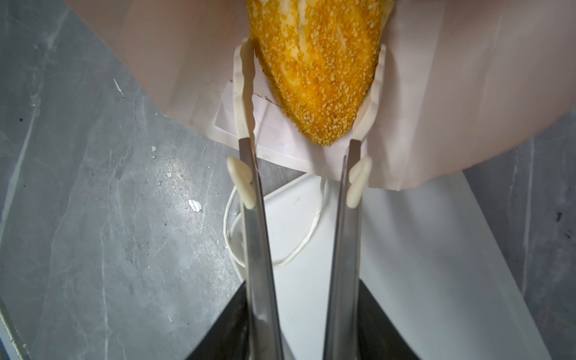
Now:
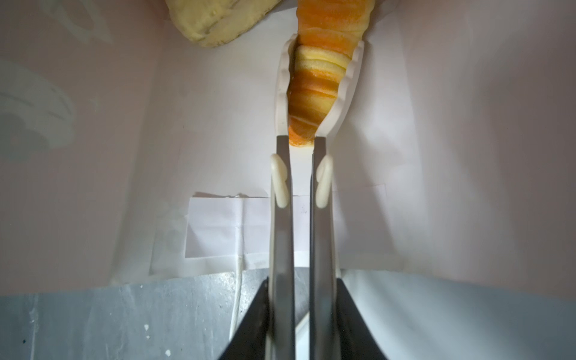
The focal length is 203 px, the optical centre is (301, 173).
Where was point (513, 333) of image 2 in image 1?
[428, 241]
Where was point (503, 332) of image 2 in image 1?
[422, 238]
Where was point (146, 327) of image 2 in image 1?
[153, 148]
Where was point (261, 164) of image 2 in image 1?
hidden
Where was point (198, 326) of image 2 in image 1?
[201, 164]
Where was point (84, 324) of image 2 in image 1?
[92, 125]
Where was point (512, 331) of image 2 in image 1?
[428, 240]
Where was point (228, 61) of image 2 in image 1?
out of view
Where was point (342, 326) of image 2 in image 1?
on the gripper
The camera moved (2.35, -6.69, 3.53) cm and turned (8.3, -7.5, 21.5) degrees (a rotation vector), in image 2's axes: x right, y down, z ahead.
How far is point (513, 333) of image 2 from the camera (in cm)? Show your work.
In image 1: (428, 241)
Lens distortion: small, but non-square pixels can throw off triangulation
Depth ≈ 13.5 cm
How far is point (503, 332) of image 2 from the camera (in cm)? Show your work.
In image 1: (422, 238)
Lens distortion: small, but non-square pixels can throw off triangulation
Depth ≈ 13.6 cm
